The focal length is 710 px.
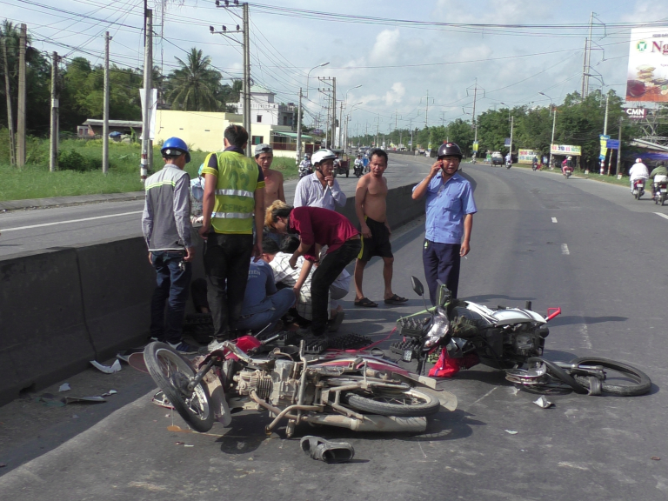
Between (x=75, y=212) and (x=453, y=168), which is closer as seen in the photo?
(x=453, y=168)

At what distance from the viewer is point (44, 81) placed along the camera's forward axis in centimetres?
7635

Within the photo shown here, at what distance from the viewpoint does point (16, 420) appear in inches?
179

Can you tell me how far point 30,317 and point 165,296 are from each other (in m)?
1.36

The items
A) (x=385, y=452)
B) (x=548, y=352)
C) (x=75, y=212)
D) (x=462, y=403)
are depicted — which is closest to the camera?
(x=385, y=452)

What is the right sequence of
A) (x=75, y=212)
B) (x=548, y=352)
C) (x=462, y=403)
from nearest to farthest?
(x=462, y=403) < (x=548, y=352) < (x=75, y=212)

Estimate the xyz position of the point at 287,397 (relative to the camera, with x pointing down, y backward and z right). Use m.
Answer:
(0.91, -4.37, -0.29)

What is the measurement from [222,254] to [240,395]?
191 cm

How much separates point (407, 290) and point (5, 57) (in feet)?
105

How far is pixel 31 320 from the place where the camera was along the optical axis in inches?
199

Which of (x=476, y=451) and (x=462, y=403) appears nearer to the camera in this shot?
(x=476, y=451)

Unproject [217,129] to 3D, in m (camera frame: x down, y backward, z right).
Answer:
(-13.07, -76.72, -12.59)

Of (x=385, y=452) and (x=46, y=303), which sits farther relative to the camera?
(x=46, y=303)

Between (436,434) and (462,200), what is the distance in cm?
299

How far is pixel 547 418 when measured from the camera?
481 cm

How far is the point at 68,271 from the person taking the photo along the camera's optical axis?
216 inches

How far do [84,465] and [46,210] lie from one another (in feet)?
59.4

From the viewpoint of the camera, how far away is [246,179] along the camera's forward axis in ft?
20.5

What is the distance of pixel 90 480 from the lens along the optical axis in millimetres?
3758

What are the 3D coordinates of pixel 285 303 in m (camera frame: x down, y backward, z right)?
(0.50, -6.70, -0.45)

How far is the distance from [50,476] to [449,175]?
4.47 meters

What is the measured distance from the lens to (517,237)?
53.1 ft

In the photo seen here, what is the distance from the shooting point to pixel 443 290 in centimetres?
556
